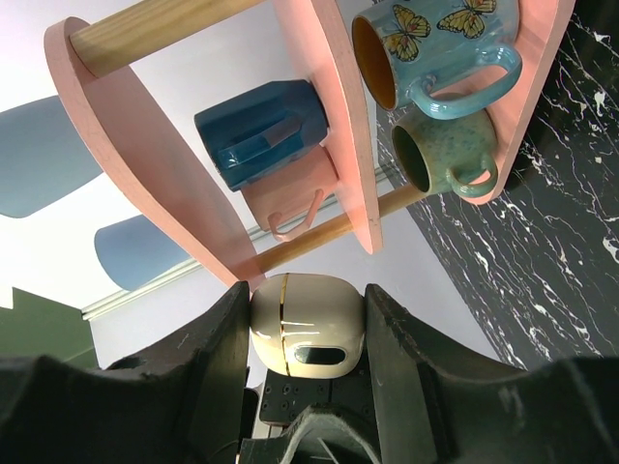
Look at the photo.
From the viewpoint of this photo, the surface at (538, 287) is 53 cm away.
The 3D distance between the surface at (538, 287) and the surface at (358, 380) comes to 43 cm.
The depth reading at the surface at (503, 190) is 50 cm.
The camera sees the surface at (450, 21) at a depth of 29 cm.
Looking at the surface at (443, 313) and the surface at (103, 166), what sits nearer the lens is the surface at (103, 166).
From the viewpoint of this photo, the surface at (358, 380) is 22 cm away.
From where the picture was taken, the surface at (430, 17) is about 28 cm away.
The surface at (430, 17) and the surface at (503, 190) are 29 cm apart.
